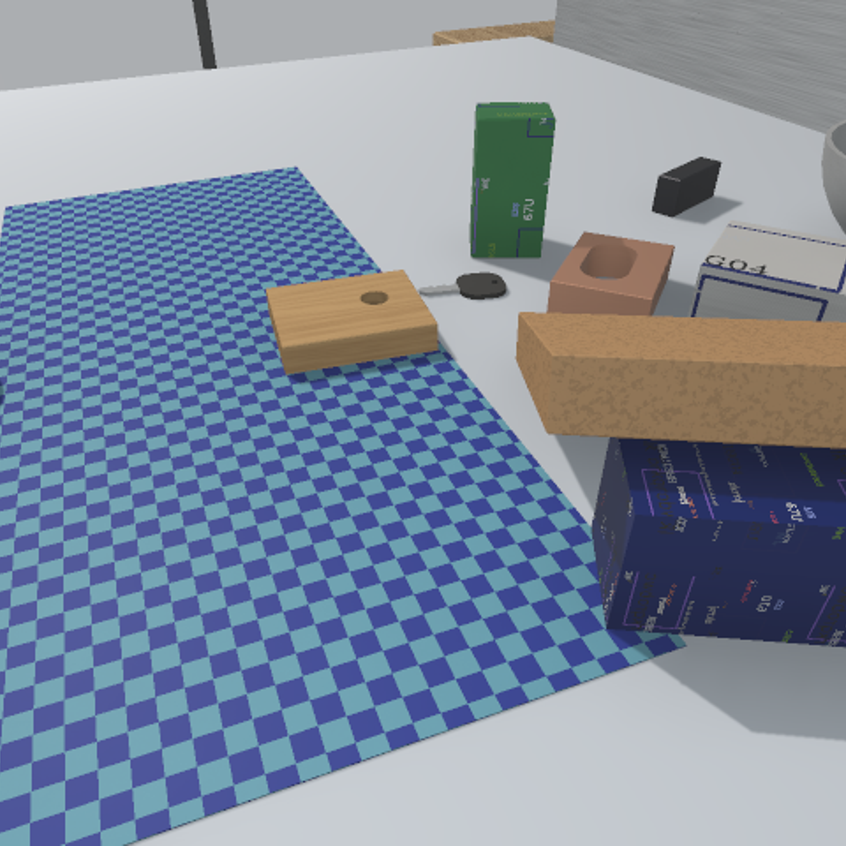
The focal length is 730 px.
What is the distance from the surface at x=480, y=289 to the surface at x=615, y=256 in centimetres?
8cm
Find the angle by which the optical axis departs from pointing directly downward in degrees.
53°
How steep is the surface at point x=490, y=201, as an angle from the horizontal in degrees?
90°
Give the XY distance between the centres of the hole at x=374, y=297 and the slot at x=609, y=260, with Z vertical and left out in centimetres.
13cm
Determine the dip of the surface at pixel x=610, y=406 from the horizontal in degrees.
66°
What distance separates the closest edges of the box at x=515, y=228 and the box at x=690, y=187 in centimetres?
9cm
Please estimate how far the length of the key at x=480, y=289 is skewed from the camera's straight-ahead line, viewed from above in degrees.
79°
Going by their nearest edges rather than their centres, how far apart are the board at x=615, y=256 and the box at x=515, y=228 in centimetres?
2cm
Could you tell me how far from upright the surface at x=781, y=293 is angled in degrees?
0°
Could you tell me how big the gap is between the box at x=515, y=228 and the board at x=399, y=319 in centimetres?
6cm
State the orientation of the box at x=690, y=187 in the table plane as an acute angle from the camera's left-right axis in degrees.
44°
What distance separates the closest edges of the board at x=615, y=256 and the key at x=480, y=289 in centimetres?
3cm
